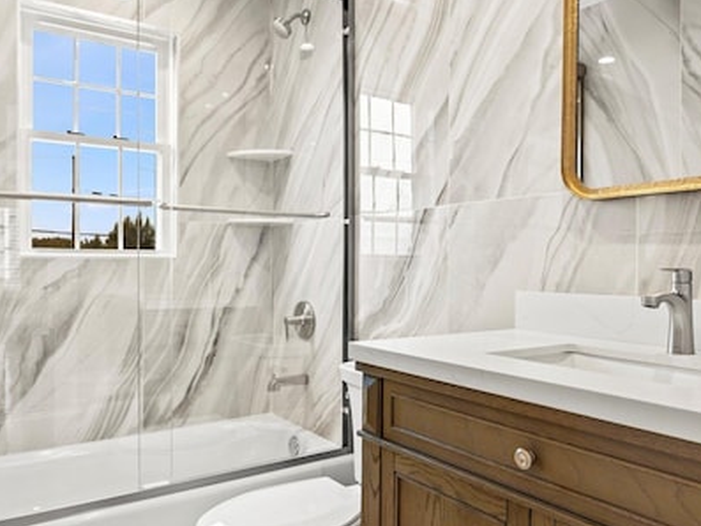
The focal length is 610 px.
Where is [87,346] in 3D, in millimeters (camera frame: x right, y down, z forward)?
(-919, 295, 2138)

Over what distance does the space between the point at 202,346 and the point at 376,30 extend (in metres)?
1.37

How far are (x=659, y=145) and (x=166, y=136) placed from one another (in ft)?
5.24

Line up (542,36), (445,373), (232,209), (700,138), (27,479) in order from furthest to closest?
(232,209) > (27,479) > (542,36) > (700,138) > (445,373)

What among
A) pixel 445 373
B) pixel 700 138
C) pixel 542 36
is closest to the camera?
pixel 445 373

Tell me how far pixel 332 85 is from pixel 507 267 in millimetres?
1165

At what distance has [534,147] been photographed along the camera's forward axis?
5.54ft

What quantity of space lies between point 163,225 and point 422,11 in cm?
117

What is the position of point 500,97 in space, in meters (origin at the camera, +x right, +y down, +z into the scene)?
(0.44, -0.48, 1.80)

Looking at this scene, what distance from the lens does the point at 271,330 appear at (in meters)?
2.42

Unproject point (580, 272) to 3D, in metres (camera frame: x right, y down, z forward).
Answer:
(0.58, 0.03, 1.54)

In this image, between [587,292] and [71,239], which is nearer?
[587,292]

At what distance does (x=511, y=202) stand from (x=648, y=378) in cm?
71

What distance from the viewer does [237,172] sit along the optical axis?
235 cm

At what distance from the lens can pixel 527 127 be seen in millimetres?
1710

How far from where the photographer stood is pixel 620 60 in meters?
1.47

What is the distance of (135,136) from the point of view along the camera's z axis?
2.17m

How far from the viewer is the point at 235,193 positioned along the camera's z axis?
7.68 ft

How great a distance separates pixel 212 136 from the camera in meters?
2.29

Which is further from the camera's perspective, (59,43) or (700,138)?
(59,43)

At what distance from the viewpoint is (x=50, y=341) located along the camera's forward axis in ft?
6.84

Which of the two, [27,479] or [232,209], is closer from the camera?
[27,479]

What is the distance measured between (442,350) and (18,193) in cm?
154
